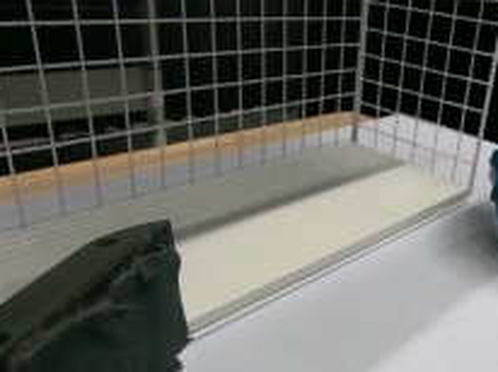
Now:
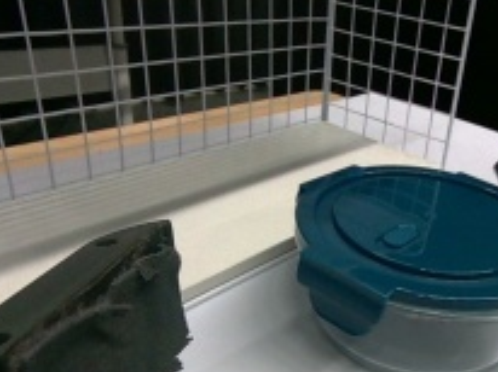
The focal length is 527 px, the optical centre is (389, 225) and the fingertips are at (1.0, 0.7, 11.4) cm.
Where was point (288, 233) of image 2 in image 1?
[322, 250]
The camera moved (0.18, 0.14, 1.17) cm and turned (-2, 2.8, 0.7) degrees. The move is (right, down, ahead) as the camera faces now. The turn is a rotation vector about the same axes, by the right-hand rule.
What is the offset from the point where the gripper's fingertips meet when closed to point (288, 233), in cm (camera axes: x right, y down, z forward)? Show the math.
Same point in image 1: (322, 250)
Lens distortion: small
Without the rotation = (322, 250) rotated by (2, -2.8, -0.7) degrees = (296, 233)
Disparity in x = 296 - 288 = 8 px, too small to triangulate
Depth by eye ~ 36.1 cm
Right of the camera = (x - centre x) * depth / focal length = (288 - 389) * 36.1 / 527 = -6.9 cm
Down from the camera = (y - centre y) * depth / focal length = (233 - 225) * 36.1 / 527 = 0.5 cm
From the fingertips = (right, down, depth) - fingertips = (-6.9, 0.5, 36.1) - (1.0, 0.7, 11.4) = (-7.9, -0.2, 24.7) cm
Between the fingers? no
